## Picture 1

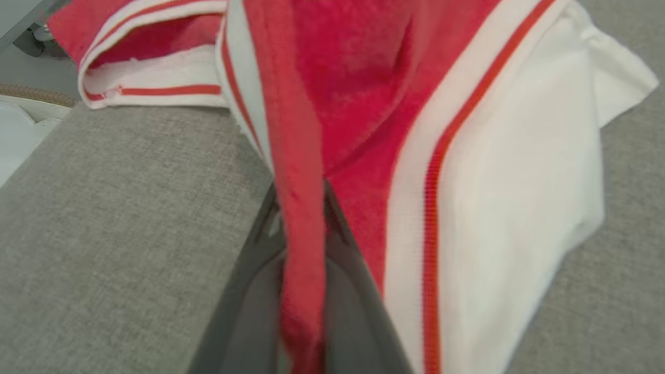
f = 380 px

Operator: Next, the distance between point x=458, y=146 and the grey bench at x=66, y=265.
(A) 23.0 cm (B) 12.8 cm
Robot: B
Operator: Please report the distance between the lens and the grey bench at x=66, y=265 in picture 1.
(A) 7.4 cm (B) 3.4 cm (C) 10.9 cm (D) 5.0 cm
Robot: C
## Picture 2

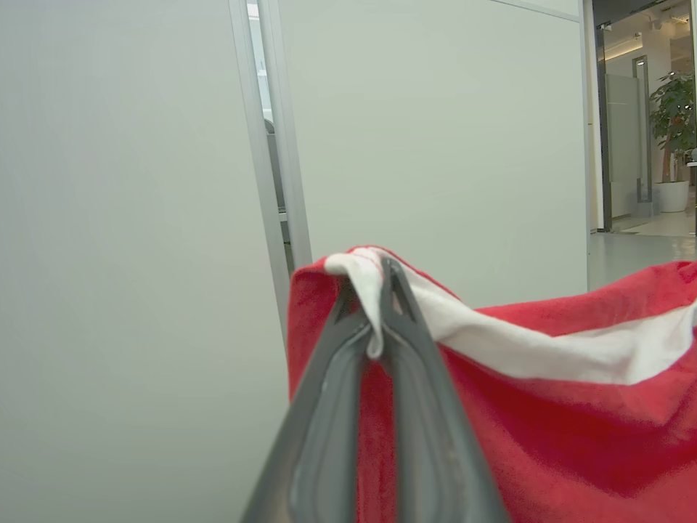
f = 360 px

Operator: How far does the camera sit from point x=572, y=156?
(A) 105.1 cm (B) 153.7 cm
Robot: A
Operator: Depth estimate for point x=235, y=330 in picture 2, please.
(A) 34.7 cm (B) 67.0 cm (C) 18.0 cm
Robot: B
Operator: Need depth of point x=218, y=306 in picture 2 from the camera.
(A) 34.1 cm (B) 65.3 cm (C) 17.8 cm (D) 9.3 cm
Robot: B
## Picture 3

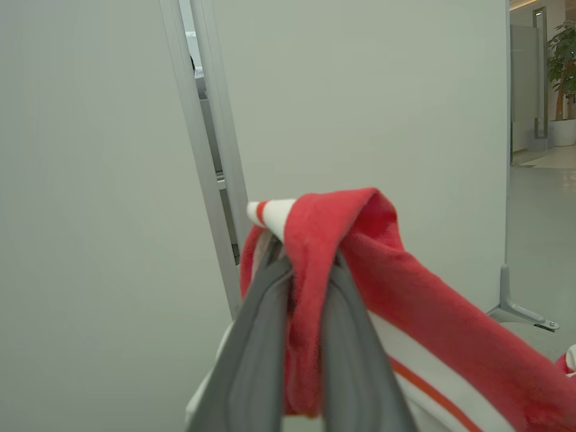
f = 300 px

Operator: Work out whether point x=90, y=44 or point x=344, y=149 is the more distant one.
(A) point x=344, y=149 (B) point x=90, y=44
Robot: A
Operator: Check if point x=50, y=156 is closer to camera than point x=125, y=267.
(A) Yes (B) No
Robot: A
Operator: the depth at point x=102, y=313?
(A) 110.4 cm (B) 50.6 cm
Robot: B
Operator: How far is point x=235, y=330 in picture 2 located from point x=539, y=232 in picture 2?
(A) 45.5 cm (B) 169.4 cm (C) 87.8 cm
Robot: C
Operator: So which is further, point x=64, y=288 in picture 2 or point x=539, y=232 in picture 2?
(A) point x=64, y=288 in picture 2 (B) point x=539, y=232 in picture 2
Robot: B
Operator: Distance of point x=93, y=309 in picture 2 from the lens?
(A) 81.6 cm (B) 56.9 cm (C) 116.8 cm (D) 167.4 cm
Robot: B
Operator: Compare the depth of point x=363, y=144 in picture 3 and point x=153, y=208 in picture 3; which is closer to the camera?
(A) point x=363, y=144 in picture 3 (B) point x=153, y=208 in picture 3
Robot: B
